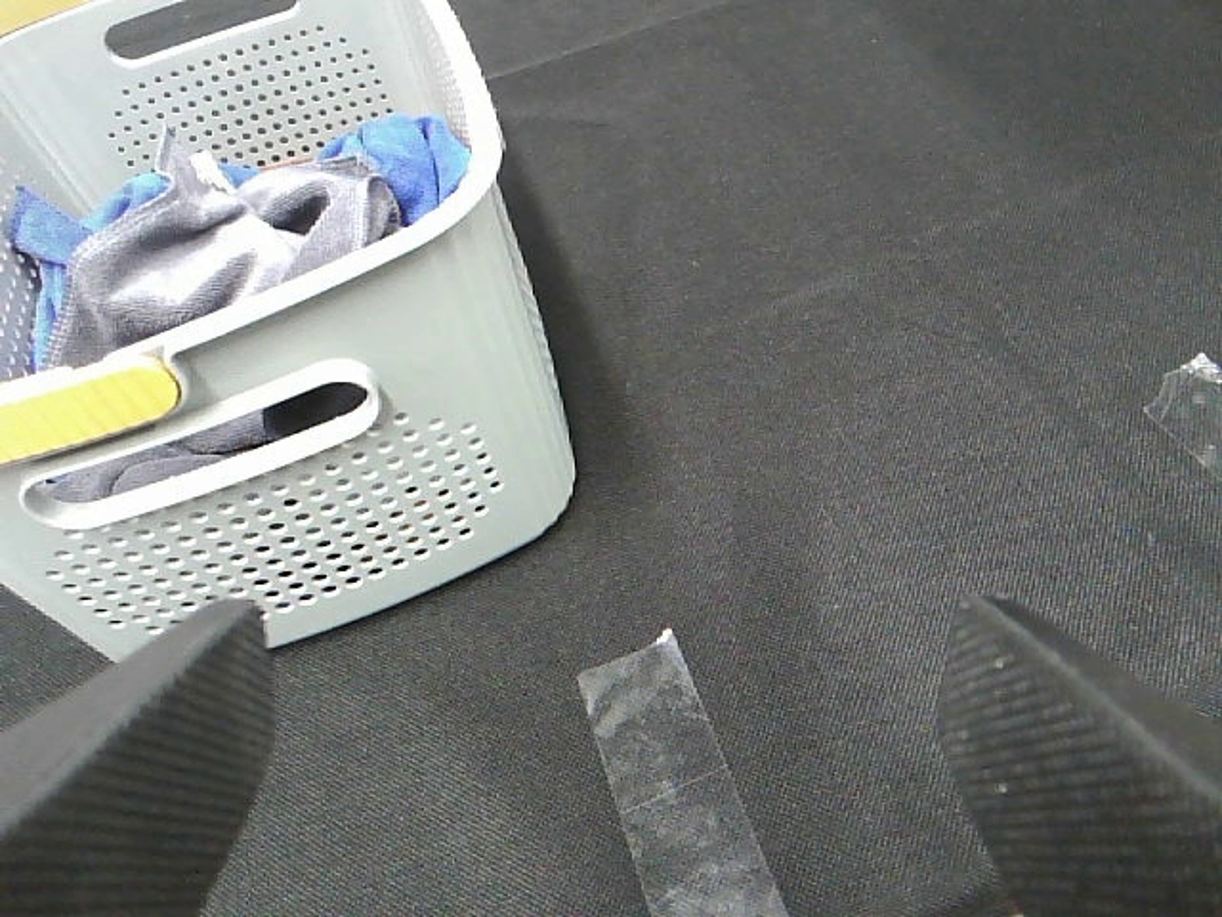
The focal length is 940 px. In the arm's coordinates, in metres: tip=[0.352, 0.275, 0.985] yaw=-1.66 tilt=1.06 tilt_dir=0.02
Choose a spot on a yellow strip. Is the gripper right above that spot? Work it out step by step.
Yellow strip: at (86, 411)
Where the gripper would land: below the picture
Error right in the picture: about -0.169 m
Error up in the picture: about 0.129 m
Picture right, in the arm's axes = (cos(yaw), sin(yaw)) = (cos(-1.66), sin(-1.66)) = (-0.089, -0.996)
Picture up, in the arm's axes = (-sin(yaw), cos(yaw)) = (0.996, -0.089)
Move = error right * picture right + error up * picture up = -0.169 * (-0.089, -0.996) + 0.129 * (0.996, -0.089) = (0.144, 0.157) m
New position = tip + move = (0.352, 0.275) + (0.144, 0.157) = (0.496, 0.432) m
Length of the move = sqrt(0.144^2 + 0.157^2) = 0.213 m
Lined up (within 0.02 m)? 0.213 >= 0.02, so no
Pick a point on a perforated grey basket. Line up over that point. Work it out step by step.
Perforated grey basket: at (382, 459)
Where the gripper would land: below the picture
Error right in the picture: about -0.110 m
Error up in the picture: about 0.160 m
Picture right, in the arm's axes = (cos(yaw), sin(yaw)) = (cos(-1.66), sin(-1.66)) = (-0.089, -0.996)
Picture up, in the arm's axes = (-sin(yaw), cos(yaw)) = (0.996, -0.089)
Move = error right * picture right + error up * picture up = -0.110 * (-0.089, -0.996) + 0.160 * (0.996, -0.089) = (0.169, 0.095) m
New position = tip + move = (0.352, 0.275) + (0.169, 0.095) = (0.521, 0.370) m
Length of the move = sqrt(0.169^2 + 0.095^2) = 0.194 m
Already lined up (within 0.02 m)? 0.194 >= 0.02, so no
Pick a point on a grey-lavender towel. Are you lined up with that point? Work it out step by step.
Grey-lavender towel: at (201, 249)
Where the gripper would land: below the picture
Error right in the picture: about -0.205 m
Error up in the picture: about 0.277 m
Picture right, in the arm's axes = (cos(yaw), sin(yaw)) = (cos(-1.66), sin(-1.66)) = (-0.089, -0.996)
Picture up, in the arm's axes = (-sin(yaw), cos(yaw)) = (0.996, -0.089)
Move = error right * picture right + error up * picture up = -0.205 * (-0.089, -0.996) + 0.277 * (0.996, -0.089) = (0.294, 0.180) m
New position = tip + move = (0.352, 0.275) + (0.294, 0.180) = (0.646, 0.455) m
Length of the move = sqrt(0.294^2 + 0.180^2) = 0.345 m
Lined up (within 0.02 m)? 0.345 >= 0.02, so no
